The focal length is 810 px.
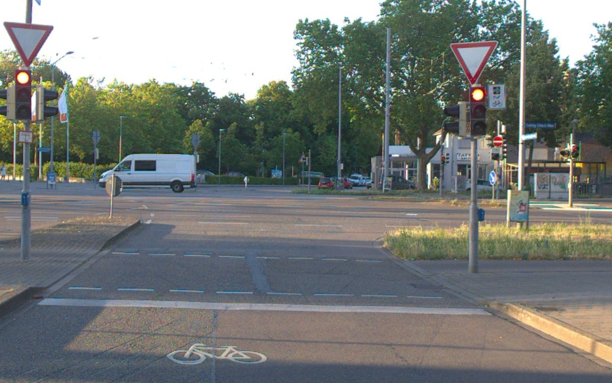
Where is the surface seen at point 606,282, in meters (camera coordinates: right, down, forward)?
(4.60, 1.32, 12.65)

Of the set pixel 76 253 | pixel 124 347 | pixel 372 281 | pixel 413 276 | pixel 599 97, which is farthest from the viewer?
pixel 599 97

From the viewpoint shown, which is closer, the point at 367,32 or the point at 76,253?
the point at 76,253

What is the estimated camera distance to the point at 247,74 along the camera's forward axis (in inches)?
1498

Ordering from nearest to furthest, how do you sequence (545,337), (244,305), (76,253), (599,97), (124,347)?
(124,347) < (545,337) < (244,305) < (76,253) < (599,97)

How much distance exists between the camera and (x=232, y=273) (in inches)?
521

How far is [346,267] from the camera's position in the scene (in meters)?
14.7

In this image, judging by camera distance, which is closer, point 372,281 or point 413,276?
point 372,281

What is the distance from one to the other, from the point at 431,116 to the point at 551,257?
4789 centimetres

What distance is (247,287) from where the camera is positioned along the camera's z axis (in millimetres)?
11787

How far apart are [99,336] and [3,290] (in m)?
2.55

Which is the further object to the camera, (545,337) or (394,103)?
(394,103)

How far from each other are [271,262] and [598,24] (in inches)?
2642

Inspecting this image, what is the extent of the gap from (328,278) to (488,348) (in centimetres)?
554

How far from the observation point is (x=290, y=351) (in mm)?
7586

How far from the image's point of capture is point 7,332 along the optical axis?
794 centimetres

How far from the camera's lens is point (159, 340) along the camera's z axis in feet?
25.4

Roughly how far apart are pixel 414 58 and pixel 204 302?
59.9 meters

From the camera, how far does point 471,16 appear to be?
70070 millimetres

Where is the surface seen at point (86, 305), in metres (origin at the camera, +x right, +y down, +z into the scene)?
(-2.65, 1.31, 9.63)

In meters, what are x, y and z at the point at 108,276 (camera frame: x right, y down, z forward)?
(-3.04, 1.25, 12.31)

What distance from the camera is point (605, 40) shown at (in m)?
75.4

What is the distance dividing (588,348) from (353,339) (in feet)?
7.46
